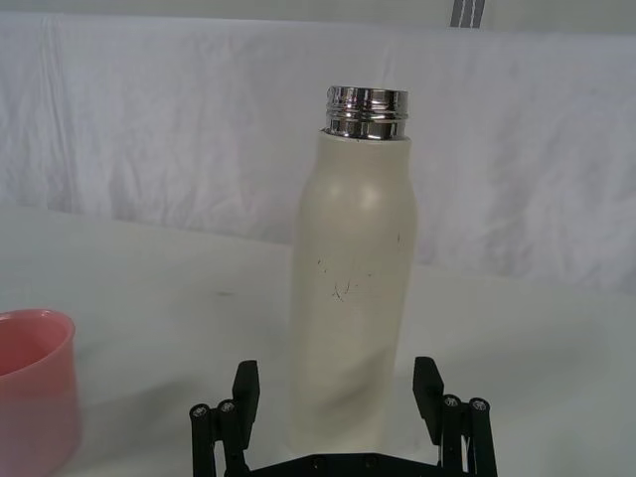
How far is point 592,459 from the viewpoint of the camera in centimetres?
26.7

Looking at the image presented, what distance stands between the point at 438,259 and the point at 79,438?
489 mm

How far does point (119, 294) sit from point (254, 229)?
24.8 centimetres

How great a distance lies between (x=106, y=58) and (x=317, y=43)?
1.110 feet

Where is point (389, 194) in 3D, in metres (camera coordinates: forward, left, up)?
(0.183, -0.031, 0.024)

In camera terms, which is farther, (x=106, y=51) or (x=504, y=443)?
(x=106, y=51)

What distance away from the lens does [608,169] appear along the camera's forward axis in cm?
50.0

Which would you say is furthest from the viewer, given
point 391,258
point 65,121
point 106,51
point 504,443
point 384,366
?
point 65,121

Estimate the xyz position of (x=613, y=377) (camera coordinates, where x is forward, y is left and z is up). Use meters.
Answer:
(0.351, -0.264, -0.120)

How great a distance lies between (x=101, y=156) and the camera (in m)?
0.66

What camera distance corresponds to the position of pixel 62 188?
2.311 ft

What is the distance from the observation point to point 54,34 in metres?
0.61

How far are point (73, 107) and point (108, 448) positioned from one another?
59.6cm

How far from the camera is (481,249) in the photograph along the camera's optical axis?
0.57 m

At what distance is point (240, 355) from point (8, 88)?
2.153 feet

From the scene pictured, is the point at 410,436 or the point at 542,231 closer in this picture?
the point at 410,436

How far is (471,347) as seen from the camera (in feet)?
1.27

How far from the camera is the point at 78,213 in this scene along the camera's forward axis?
72.1cm

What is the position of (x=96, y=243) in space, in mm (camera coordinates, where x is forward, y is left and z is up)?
(581, 337, 1)

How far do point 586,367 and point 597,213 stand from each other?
254 mm

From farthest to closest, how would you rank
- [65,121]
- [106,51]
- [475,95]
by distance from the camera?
[65,121] > [106,51] > [475,95]

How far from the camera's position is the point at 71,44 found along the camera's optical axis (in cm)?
60.6

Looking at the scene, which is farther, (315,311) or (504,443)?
(504,443)
